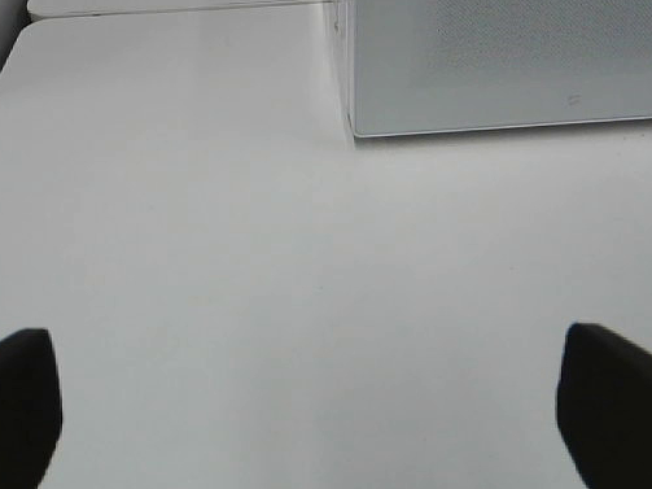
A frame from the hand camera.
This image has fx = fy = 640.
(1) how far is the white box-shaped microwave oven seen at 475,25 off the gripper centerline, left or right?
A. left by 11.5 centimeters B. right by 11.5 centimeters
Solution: B. right by 11.5 centimeters
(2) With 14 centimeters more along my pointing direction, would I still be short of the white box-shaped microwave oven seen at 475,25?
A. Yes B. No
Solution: A. Yes
